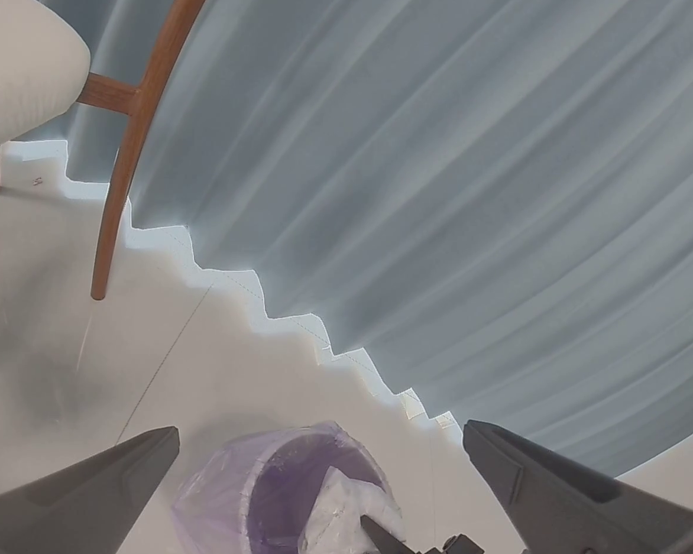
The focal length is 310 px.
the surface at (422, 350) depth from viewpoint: 796 millimeters
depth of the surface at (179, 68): 430 millimeters
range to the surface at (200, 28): 378 millimeters
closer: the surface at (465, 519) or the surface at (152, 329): the surface at (152, 329)
